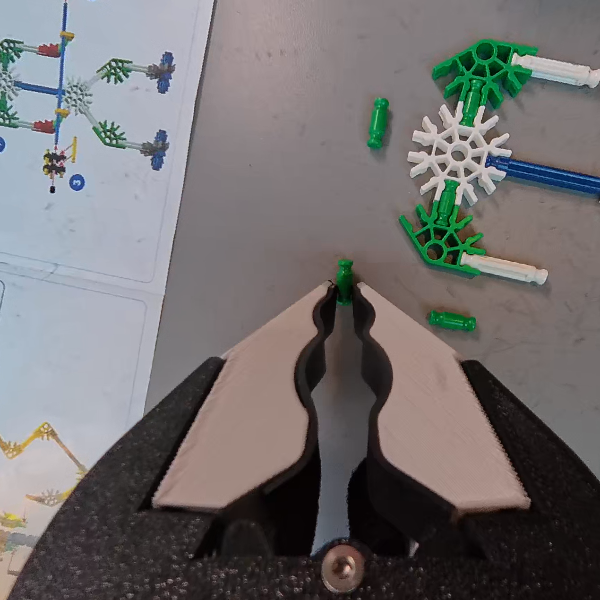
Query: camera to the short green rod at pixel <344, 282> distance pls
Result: Maybe 14.8 centimetres.
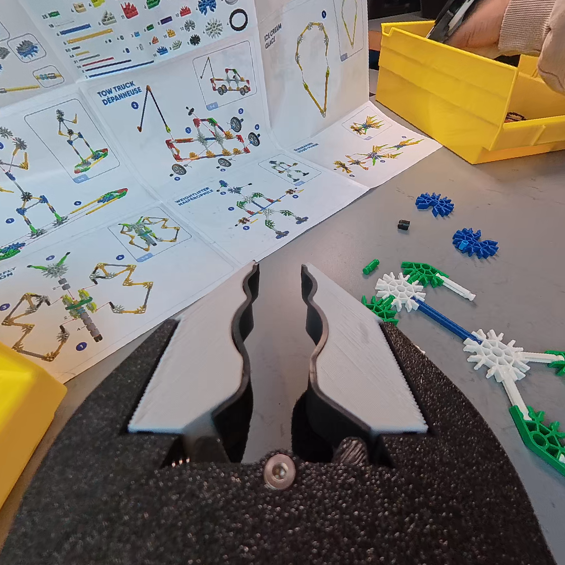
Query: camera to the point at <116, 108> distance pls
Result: Maybe 29.7 centimetres.
